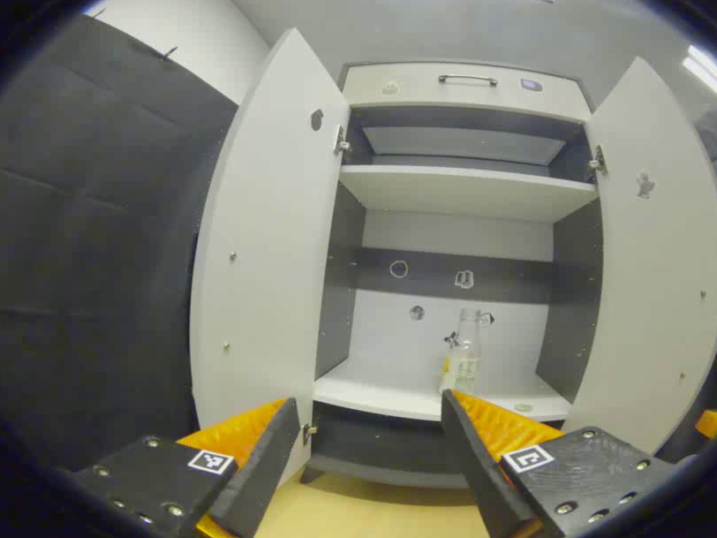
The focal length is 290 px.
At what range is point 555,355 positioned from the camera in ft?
1.658

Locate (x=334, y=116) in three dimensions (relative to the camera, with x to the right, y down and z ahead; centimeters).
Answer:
(-4.3, -29.7, 41.9)

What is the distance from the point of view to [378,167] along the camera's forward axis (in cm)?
47.3

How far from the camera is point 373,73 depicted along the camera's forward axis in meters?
0.484

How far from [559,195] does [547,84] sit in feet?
0.967

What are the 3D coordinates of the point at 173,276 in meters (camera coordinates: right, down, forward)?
(-0.724, 0.044, 0.938)

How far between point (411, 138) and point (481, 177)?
254 mm

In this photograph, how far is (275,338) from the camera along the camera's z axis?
32.5 cm

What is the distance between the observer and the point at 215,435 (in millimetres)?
96

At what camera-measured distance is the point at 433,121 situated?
0.508 meters

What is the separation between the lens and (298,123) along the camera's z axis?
1.035 ft

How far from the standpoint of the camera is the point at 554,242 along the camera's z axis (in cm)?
61.3

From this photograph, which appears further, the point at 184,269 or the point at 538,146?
the point at 184,269

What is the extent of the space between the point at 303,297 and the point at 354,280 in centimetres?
32.0

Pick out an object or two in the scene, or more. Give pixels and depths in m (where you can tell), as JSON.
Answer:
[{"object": "cabinet", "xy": [464, 93], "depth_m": 0.425}, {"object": "wooden table", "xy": [343, 526]}]

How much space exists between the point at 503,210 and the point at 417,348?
44.1 centimetres

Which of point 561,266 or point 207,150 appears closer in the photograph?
point 561,266

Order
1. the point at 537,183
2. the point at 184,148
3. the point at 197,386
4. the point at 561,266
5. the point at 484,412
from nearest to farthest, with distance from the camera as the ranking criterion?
the point at 484,412
the point at 197,386
the point at 537,183
the point at 561,266
the point at 184,148
